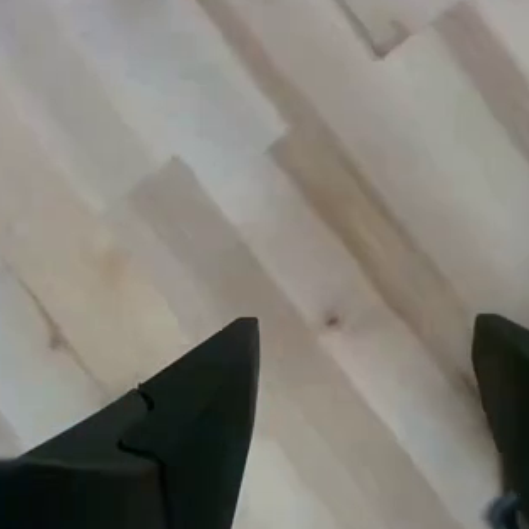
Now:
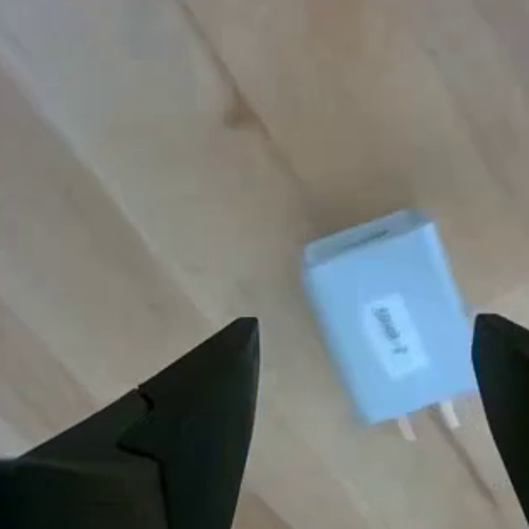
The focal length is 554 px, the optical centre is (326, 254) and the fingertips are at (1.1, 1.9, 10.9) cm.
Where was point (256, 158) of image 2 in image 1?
[67, 366]
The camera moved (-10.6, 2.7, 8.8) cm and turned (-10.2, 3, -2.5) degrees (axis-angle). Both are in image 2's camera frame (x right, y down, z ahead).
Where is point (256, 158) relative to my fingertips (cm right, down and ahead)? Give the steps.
Match in image 1: (67, 366)
Lens distortion: small
With the camera's turn undone = (67, 366) rotated by (10.2, -3, 2.5) degrees = (33, 255)
Disparity in x = 33 - 256 = -223 px
Pixels from centre = 33 - 326 = -293 px
Depth = (focal length * move right - pixels from centre * move ahead) / disparity = (554 * (-10.6) - (-293) * 8.8) / (-223) = (-5872.4 - (-2578.4)) / (-223) = -3294 / (-223) = 14.8 cm
Right of the camera = (x - centre x) * depth / focal length = (256 - 326) * 14.8 / 554 = -1.9 cm
Down from the camera = (y - centre y) * depth / focal length = (158 - 254) * 14.8 / 554 = -2.6 cm
Offset = (right, down, depth) - fingertips = (-1.9, -2.6, 14.8) - (1.1, 1.9, 10.9) = (-3.0, -4.5, 3.9) cm
Would the fingertips close on that exact spot? no
